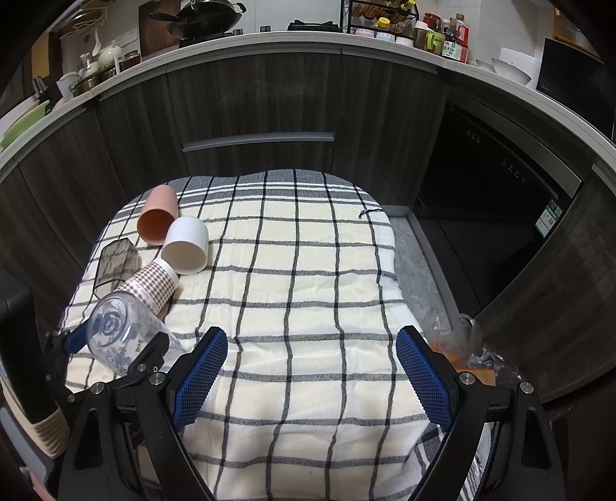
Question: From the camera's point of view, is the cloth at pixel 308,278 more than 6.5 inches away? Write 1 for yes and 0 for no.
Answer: 1

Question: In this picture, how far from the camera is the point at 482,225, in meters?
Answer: Its depth is about 0.57 meters.

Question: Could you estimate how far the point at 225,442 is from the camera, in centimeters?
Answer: 18 centimeters or so.

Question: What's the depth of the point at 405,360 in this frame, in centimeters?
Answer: The camera is 10 centimeters from the point at 405,360.

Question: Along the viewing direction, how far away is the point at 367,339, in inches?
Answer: It's about 10 inches away.

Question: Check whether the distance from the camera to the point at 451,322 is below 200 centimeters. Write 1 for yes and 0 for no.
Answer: 1

